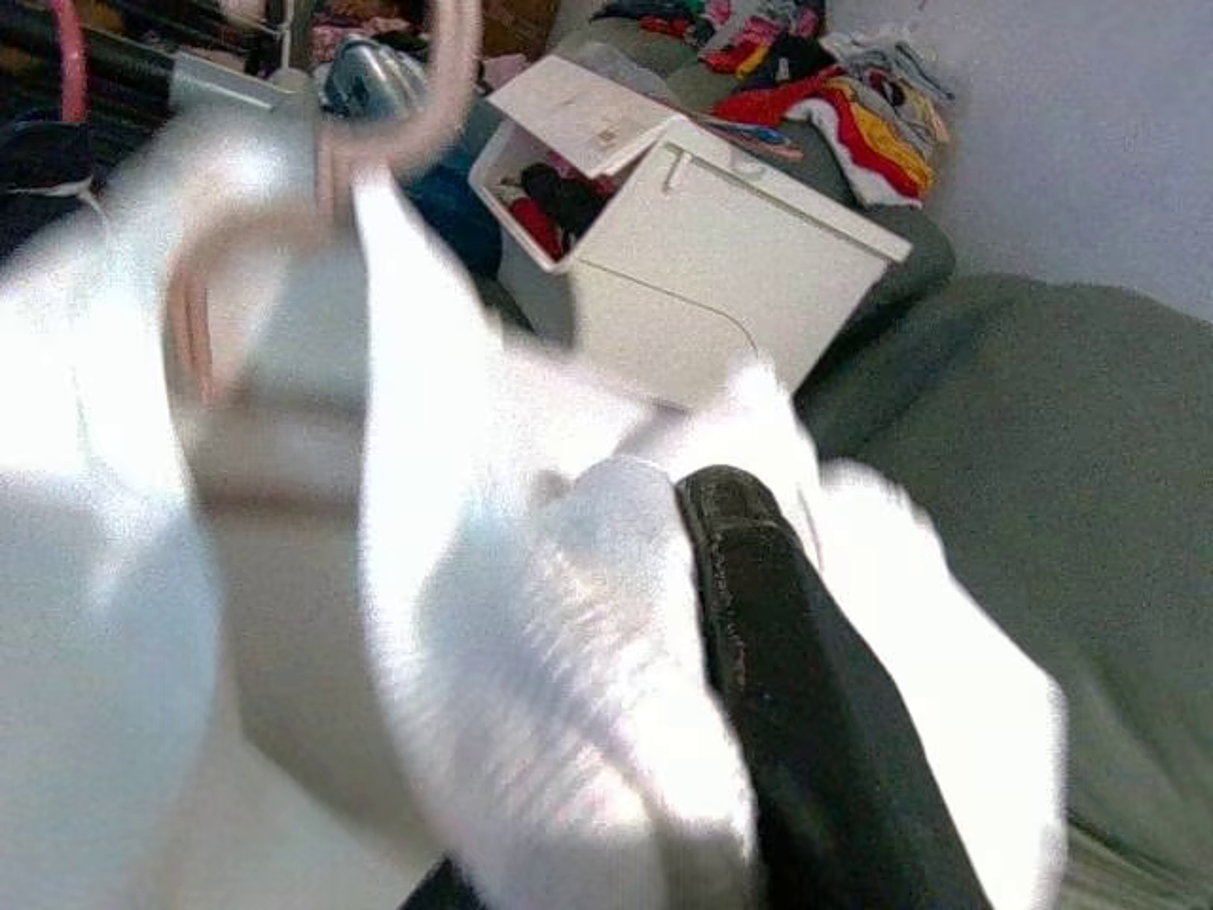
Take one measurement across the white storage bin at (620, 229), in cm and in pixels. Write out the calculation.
Physical size ≈ 48.3 cm
Edges: (482, 152), (825, 345)
Size in the image = sqrt((825 - 482)^2 + (345 - 152)^2) = 394 px
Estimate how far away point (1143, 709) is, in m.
0.604
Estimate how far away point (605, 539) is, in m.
0.069
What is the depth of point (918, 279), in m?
1.014
